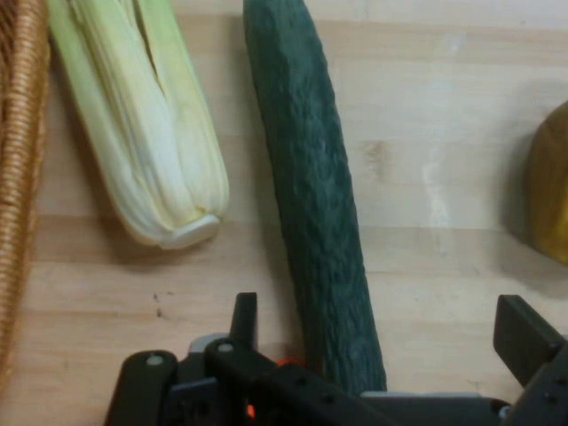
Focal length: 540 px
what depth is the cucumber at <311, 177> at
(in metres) Its depth is about 0.25 metres.
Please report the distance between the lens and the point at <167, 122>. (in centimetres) The depth is 25 centimetres.
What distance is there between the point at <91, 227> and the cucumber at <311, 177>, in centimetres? ~12 centimetres
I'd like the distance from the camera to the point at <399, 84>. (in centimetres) Maybe 30 centimetres.
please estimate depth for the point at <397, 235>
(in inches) Around 11 inches.
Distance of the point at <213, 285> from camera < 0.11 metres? no
